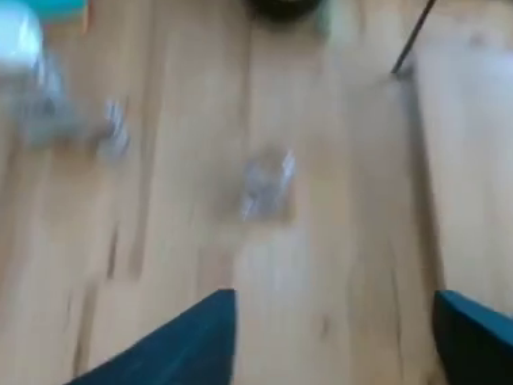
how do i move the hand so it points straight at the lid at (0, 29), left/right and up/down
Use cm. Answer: Left 21.4 centimeters / up 8.1 centimeters.
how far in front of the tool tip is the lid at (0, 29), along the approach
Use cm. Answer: 23.1 centimeters.
